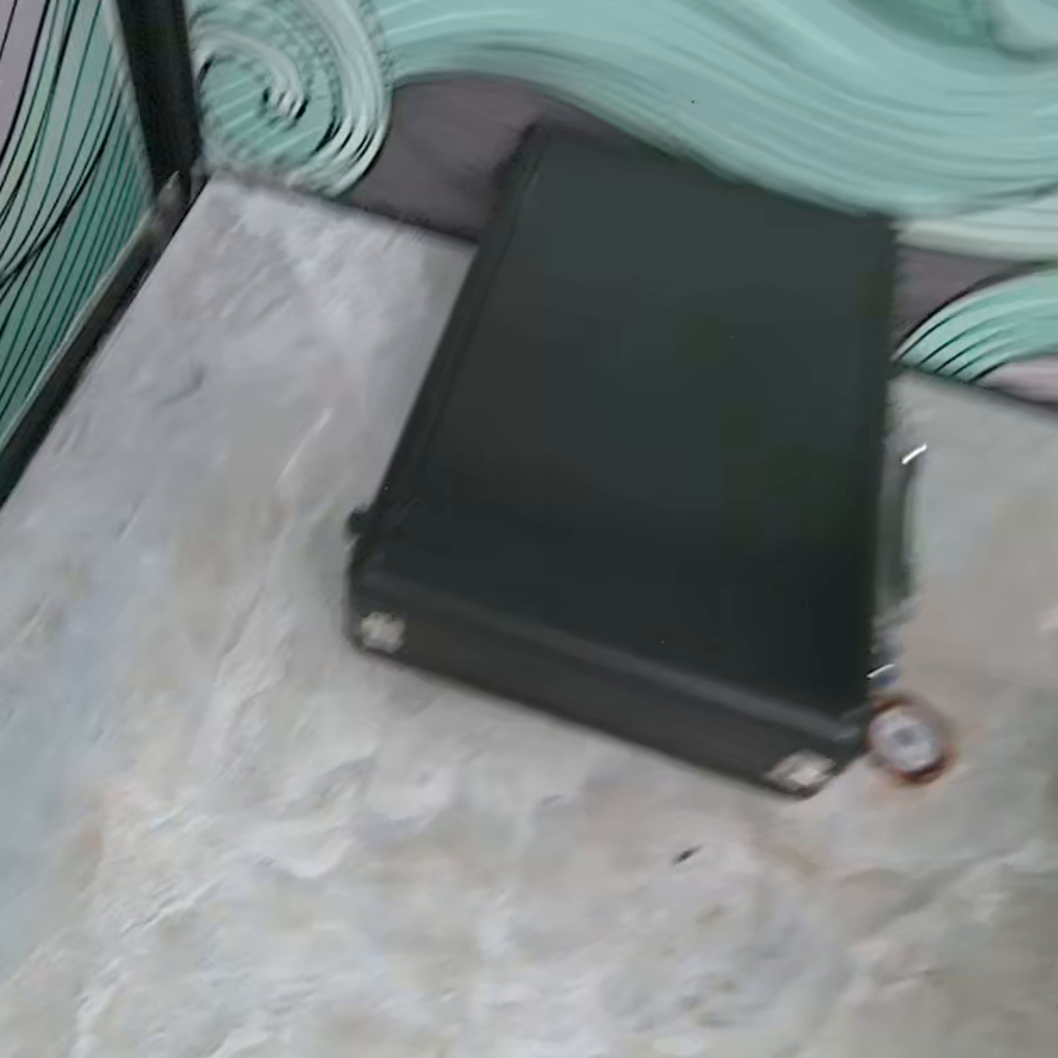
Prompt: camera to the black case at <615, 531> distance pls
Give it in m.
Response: Approximately 0.373 m.

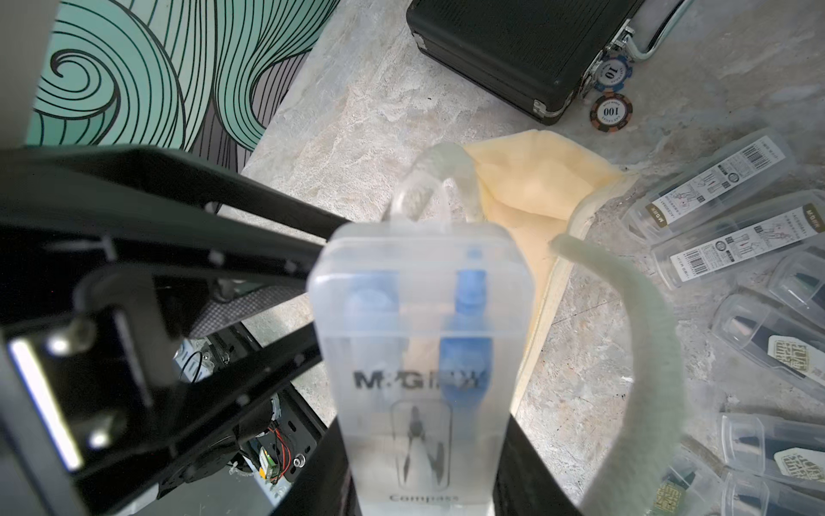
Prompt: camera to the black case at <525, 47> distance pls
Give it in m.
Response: Approximately 0.290 m.

